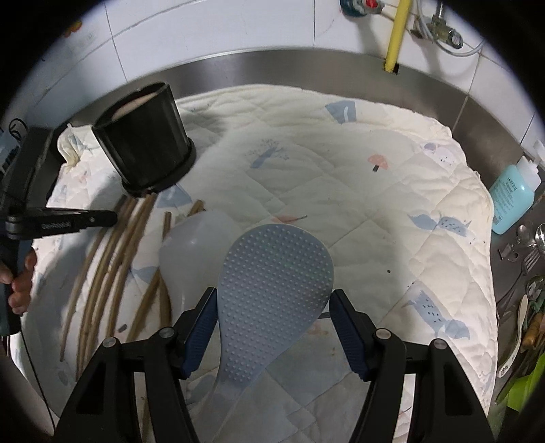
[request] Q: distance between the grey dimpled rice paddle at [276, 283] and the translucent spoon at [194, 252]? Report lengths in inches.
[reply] approx 3.7 in
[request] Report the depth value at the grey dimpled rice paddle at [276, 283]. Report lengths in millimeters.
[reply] Approximately 119 mm.
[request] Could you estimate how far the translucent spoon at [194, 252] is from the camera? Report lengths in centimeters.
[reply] It's 17.8 cm away.
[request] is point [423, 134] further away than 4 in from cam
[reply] yes
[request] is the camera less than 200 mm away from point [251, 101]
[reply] no
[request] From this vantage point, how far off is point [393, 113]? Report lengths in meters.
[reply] It's 0.247 m away.
